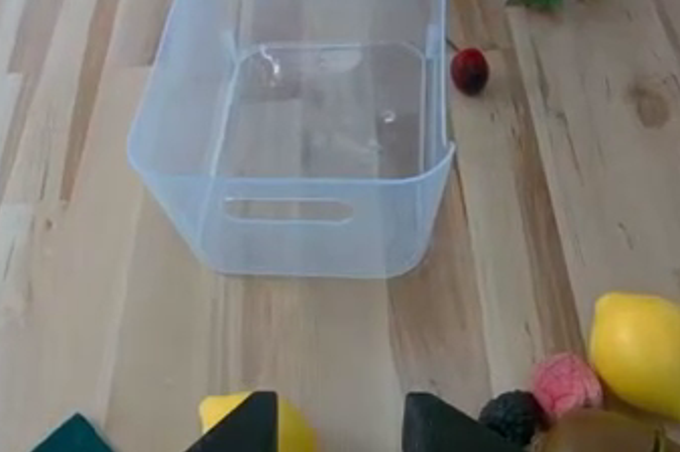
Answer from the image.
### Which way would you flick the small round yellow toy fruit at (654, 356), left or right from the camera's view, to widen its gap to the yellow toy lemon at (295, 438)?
right

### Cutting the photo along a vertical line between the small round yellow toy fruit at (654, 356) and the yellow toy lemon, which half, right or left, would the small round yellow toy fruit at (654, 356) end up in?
right

